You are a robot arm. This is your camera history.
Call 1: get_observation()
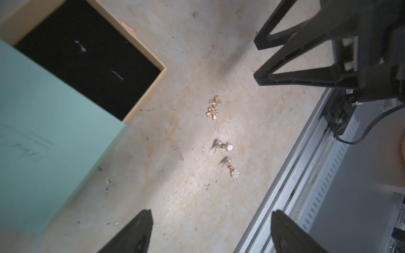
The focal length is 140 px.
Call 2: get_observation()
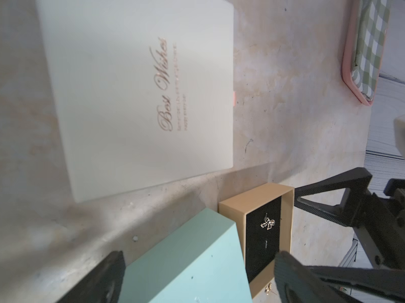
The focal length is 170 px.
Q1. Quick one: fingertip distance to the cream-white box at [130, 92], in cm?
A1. Approximately 8.6 centimeters.

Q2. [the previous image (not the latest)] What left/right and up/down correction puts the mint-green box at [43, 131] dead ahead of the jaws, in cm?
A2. Slide 10.9 centimeters left and 4.7 centimeters up.

